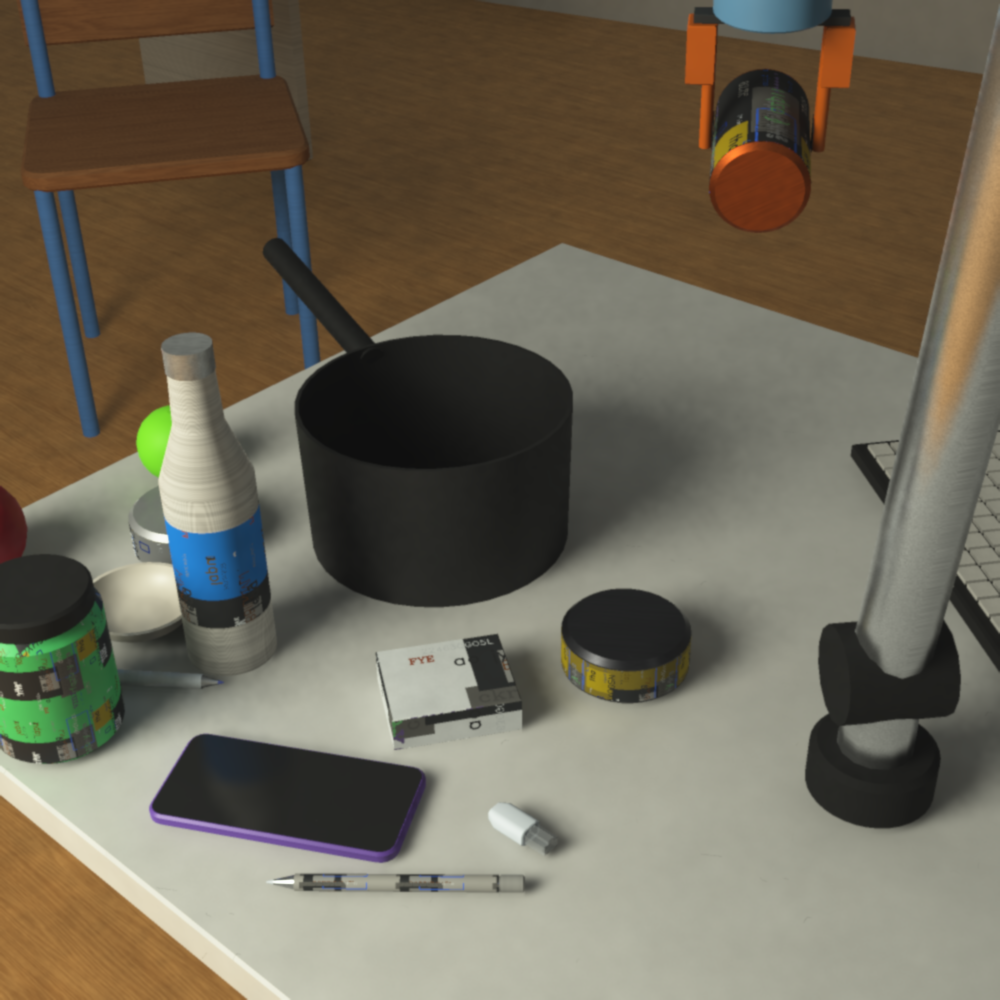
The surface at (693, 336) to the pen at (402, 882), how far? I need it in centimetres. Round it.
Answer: 71
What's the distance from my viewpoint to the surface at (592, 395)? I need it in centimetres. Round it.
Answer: 128
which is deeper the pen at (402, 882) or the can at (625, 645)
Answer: can
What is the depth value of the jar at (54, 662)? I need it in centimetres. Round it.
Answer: 85
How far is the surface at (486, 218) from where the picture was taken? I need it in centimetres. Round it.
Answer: 320
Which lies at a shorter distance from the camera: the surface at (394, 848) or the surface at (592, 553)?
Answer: surface at (394, 848)
